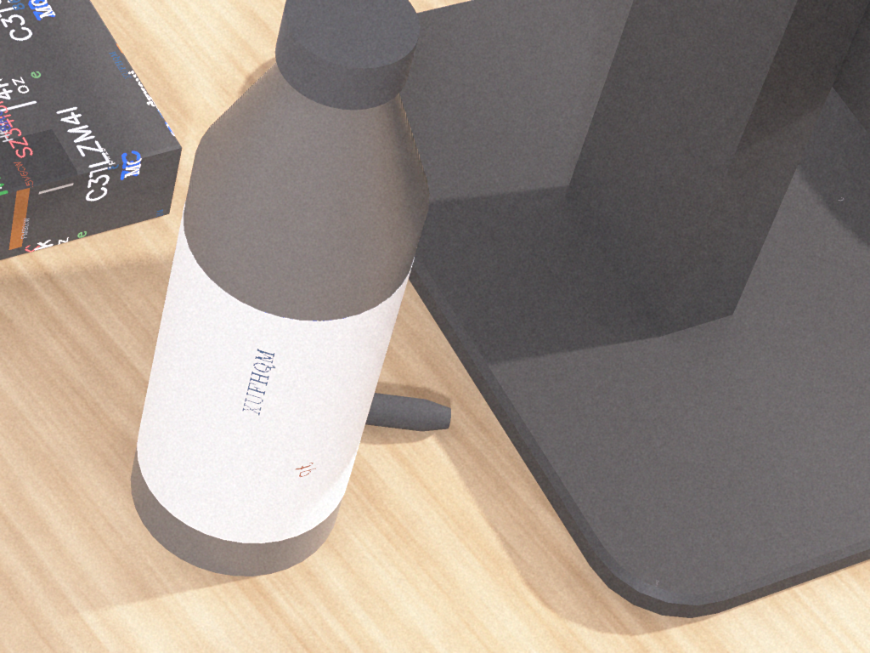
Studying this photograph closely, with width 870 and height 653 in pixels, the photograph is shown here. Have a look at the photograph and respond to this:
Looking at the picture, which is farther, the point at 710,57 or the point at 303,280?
the point at 710,57

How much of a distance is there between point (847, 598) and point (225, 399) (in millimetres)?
191

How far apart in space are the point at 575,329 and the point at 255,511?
0.128 metres

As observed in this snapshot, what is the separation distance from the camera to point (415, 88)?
84.7cm

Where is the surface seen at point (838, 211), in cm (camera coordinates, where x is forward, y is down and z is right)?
(85.0, -3.4, 12.0)

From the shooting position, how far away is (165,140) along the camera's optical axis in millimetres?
787

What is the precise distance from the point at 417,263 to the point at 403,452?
0.201ft

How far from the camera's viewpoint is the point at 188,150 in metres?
0.827

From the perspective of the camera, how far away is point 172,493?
28.32 inches

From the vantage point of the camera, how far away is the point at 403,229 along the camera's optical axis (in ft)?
2.140

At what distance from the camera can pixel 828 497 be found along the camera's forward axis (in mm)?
778

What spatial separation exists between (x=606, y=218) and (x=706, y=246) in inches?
1.77

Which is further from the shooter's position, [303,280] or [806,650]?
[806,650]

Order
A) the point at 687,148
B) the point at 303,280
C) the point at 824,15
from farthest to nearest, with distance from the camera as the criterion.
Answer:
the point at 687,148 → the point at 824,15 → the point at 303,280

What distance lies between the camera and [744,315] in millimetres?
815

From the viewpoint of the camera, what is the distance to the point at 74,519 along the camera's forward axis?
0.736 m

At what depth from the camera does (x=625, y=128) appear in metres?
0.791

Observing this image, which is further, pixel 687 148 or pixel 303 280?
pixel 687 148

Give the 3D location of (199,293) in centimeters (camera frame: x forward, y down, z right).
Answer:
(66.7, -0.8, -5.5)

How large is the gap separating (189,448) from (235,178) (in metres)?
0.089

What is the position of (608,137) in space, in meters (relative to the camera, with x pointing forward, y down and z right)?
(0.801, -0.053, 0.049)

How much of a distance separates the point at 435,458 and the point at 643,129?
0.350 ft

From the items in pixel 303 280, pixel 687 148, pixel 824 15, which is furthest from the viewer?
pixel 687 148
